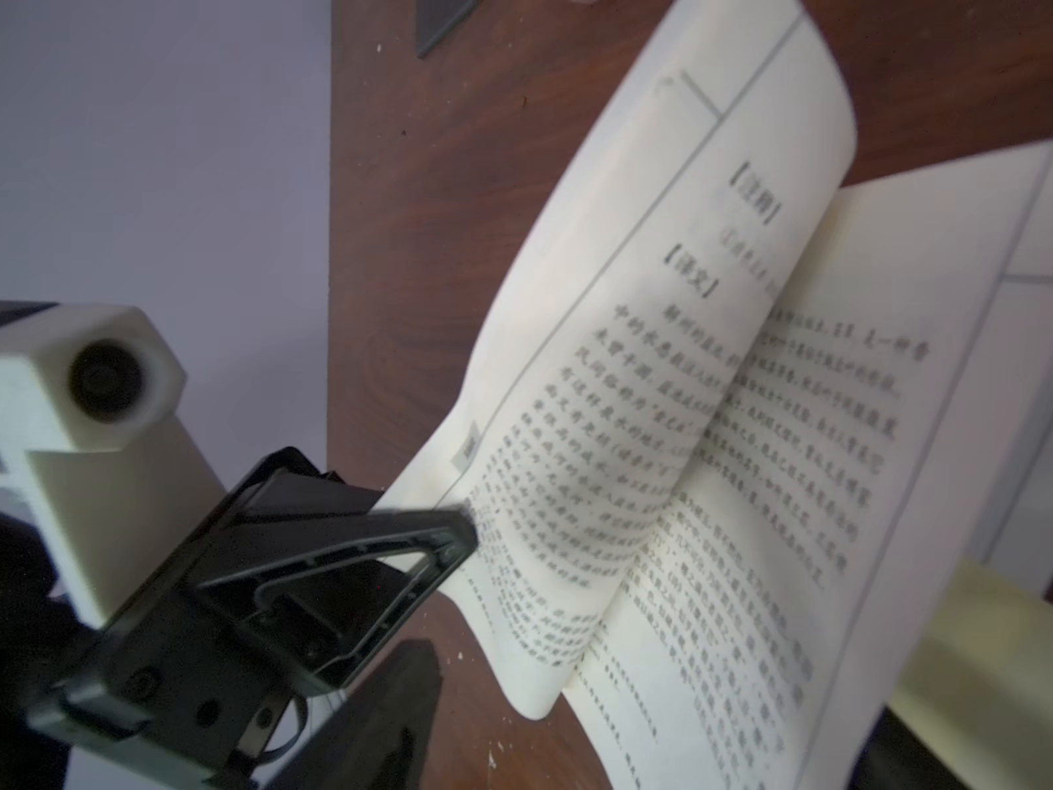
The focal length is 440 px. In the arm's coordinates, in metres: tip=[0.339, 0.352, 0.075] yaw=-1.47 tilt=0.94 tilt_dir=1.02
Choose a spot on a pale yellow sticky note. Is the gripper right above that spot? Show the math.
Pale yellow sticky note: at (1039, 683)
Where the gripper would land: (722, 588)
Error right in the image ≈ 0.066 m
Error up in the image ≈ -0.002 m
Image right, in the arm's axes = (cos(yaw), sin(yaw)) = (cos(-1.47), sin(-1.47)) = (0.101, -0.995)
Image up, in the arm's axes = (-sin(yaw), cos(yaw)) = (0.995, 0.101)
Move = error right × image right + error up × image up = 0.066 × (0.101, -0.995) + (-0.002) × (0.995, 0.101) = (0.005, -0.066) m
New position = tip + move = (0.339, 0.352) + (0.005, -0.066) = (0.344, 0.286) m
Distance to move = √(0.005² + (-0.066)²) = 0.066 m
Lined up (within 0.02 m)? 0.066 ≥ 0.02, so no
